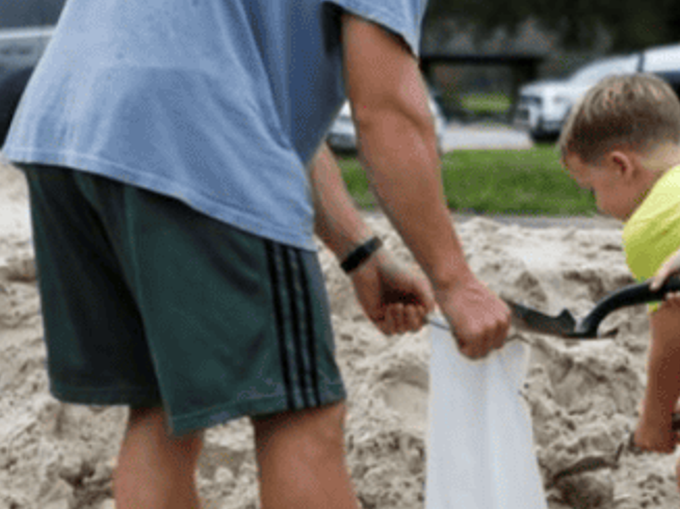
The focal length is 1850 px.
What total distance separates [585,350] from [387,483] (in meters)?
0.79

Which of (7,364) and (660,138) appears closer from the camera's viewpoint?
(660,138)

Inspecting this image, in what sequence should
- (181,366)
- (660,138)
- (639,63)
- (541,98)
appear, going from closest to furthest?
(181,366)
(660,138)
(639,63)
(541,98)

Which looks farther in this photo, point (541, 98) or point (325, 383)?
point (541, 98)

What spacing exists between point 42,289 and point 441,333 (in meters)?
0.67

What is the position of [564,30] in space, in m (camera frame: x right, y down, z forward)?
(5.76, -5.78, 47.13)

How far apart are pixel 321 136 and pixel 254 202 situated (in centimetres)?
28

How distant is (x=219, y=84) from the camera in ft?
9.32

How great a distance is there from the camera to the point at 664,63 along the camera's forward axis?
47.0 ft

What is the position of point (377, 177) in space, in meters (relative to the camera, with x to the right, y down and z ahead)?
(0.06, -0.12, 2.91)

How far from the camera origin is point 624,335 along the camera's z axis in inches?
189

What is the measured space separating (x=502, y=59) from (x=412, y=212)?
143 ft

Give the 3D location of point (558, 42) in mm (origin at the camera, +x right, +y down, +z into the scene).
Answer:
(6025, -5872, 50716)

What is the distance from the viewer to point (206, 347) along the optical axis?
9.26 ft

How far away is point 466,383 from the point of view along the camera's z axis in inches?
122

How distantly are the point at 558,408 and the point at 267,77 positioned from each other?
161cm

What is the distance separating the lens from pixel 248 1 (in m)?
2.91

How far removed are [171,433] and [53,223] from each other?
0.41 metres

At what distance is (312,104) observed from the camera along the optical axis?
2995 millimetres

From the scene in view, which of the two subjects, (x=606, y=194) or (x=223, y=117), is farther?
(x=606, y=194)

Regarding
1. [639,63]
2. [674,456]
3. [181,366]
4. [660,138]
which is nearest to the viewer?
[181,366]

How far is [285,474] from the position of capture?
2894mm

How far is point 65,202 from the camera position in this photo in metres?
2.97
